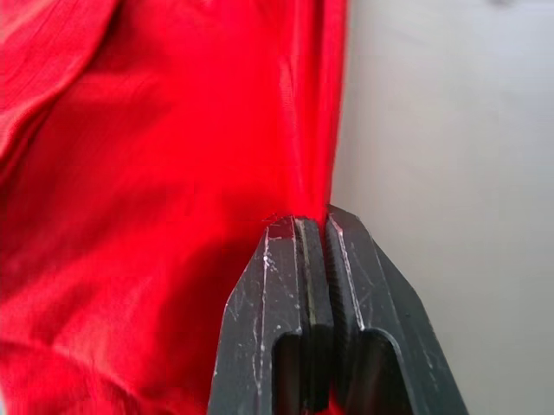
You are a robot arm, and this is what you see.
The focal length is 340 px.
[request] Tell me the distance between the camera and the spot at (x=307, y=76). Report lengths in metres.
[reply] By my estimate, the spot at (x=307, y=76) is 0.104 m from the camera.
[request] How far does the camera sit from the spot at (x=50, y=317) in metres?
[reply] The distance from the camera to the spot at (x=50, y=317) comes out to 0.081 m.
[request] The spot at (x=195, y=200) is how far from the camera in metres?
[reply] Along the camera's viewing axis, the spot at (x=195, y=200) is 0.094 m out.
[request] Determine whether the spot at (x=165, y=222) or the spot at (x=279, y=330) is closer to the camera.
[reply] Weighing the spot at (x=165, y=222) against the spot at (x=279, y=330) for camera distance, the nearer is the spot at (x=279, y=330).
